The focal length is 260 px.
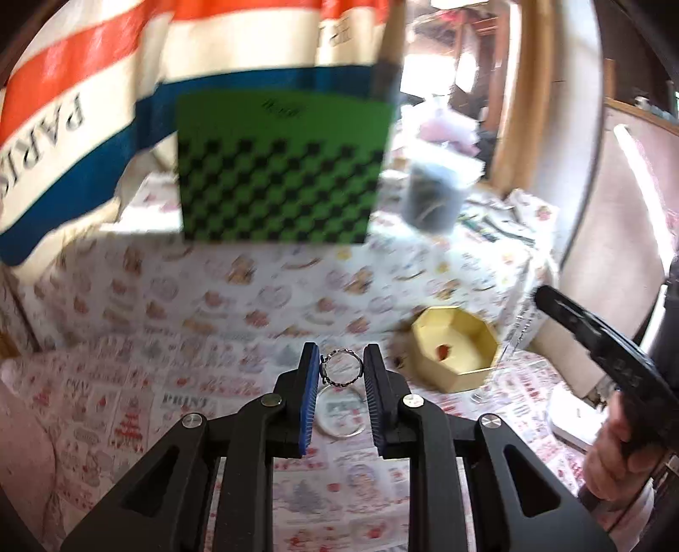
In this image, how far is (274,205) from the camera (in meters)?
0.204

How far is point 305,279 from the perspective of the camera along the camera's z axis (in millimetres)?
282

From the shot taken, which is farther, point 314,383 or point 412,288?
point 412,288

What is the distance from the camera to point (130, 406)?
186 millimetres

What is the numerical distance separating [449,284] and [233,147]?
0.302 metres

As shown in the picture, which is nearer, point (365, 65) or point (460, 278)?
point (365, 65)

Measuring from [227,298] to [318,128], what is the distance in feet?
0.661

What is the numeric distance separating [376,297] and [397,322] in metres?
0.061

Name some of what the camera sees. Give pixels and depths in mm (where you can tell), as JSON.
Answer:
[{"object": "striped curtain", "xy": [85, 106]}, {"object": "silver ring-shaped bracelet", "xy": [341, 367]}, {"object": "yellow octagonal box", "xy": [456, 346], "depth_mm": 340}, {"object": "green checkered box", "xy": [280, 170], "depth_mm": 187}, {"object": "small clear round dish", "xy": [341, 414]}]

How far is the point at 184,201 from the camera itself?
184 millimetres

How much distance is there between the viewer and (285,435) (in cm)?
6.8

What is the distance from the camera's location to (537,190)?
0.390 meters

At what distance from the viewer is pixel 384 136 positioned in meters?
0.183

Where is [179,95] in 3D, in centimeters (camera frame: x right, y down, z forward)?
(-11.7, -13.9, 12.8)

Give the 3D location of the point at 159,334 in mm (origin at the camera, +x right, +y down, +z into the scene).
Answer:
(-232, 67, 278)

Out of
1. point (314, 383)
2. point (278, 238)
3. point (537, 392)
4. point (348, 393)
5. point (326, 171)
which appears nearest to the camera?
point (314, 383)

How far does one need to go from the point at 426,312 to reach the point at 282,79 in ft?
1.148

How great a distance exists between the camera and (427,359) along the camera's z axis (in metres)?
0.278
